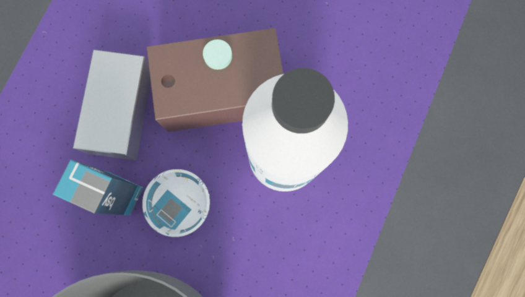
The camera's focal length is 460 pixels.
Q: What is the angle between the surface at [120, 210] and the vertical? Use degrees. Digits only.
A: 0
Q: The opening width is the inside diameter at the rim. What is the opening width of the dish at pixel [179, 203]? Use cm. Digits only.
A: 5
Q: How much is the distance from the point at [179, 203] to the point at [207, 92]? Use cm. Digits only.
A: 10
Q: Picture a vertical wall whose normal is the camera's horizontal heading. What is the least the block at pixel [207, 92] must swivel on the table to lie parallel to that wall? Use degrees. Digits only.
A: 9
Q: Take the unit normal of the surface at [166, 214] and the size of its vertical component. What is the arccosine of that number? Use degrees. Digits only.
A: 0
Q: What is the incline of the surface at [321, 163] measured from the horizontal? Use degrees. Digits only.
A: 63
